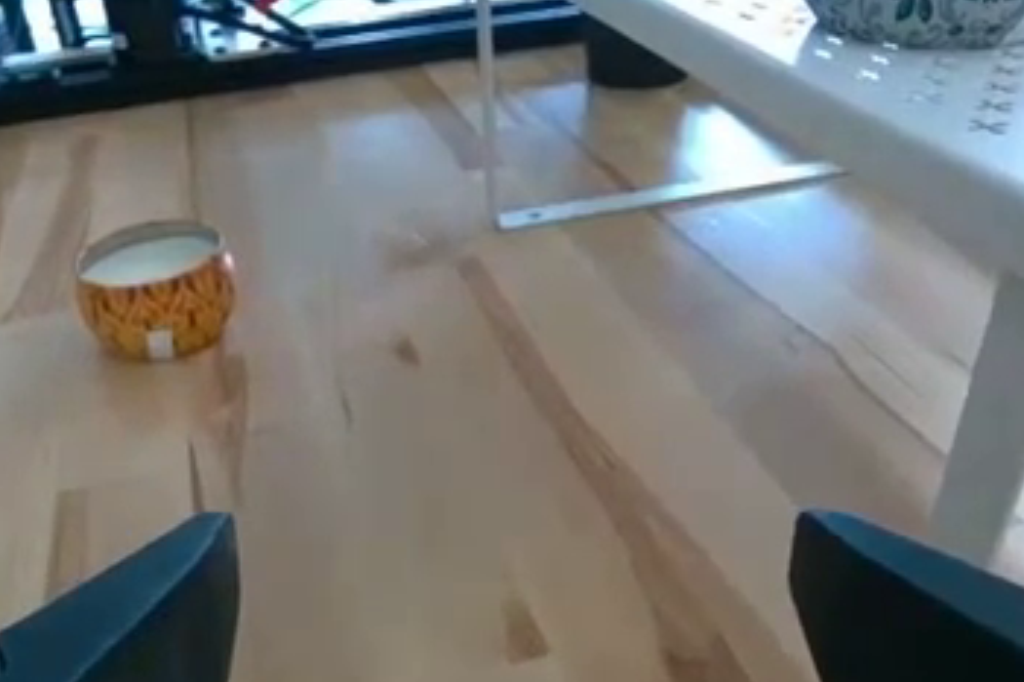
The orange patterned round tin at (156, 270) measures 57 mm across.
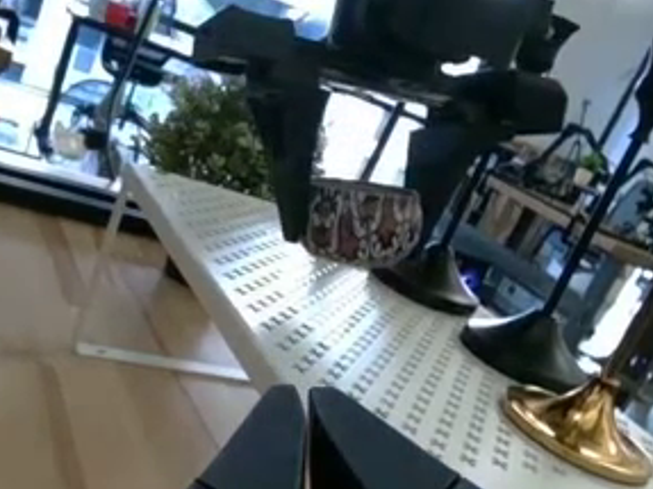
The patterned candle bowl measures 50 mm across.
